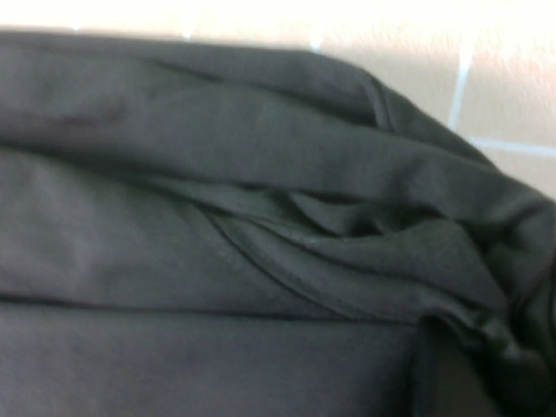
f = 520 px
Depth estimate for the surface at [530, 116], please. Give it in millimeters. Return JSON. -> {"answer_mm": 149}
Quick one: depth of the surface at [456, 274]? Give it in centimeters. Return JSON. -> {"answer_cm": 12.3}
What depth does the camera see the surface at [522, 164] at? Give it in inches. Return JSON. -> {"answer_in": 5.9}
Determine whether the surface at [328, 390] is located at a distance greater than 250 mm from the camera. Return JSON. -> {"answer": false}
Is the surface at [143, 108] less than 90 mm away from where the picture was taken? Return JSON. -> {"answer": false}
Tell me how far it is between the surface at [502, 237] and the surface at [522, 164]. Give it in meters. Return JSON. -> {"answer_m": 0.035}
